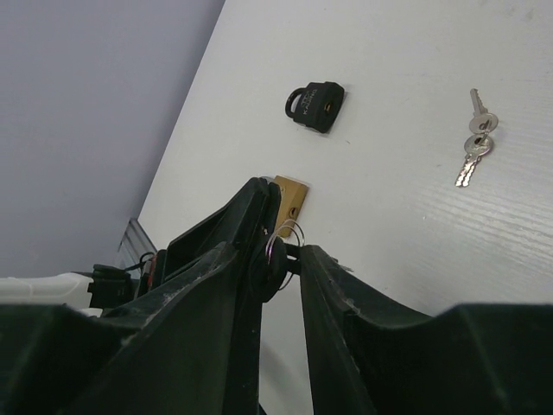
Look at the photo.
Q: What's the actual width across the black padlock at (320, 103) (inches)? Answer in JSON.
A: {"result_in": 2.1}
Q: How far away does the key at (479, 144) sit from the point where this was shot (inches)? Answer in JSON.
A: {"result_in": 10.5}
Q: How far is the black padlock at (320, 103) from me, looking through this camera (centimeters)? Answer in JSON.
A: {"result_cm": 38.0}
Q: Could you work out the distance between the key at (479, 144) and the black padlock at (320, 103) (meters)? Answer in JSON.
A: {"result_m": 0.172}
